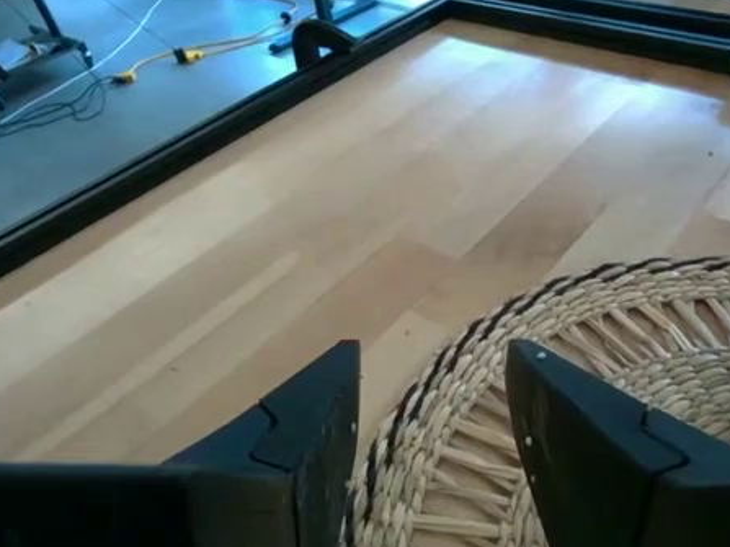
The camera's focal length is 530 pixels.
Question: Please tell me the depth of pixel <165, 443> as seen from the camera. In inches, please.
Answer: approximately 10.1 in

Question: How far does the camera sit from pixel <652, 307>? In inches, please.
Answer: approximately 10.7 in

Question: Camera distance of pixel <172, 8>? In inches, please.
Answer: approximately 146.1 in

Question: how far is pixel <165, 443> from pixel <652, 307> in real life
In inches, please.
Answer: approximately 10.0 in

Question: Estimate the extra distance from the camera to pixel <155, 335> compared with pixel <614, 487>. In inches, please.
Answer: approximately 9.7 in

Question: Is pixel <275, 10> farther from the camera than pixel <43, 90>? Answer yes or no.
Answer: yes

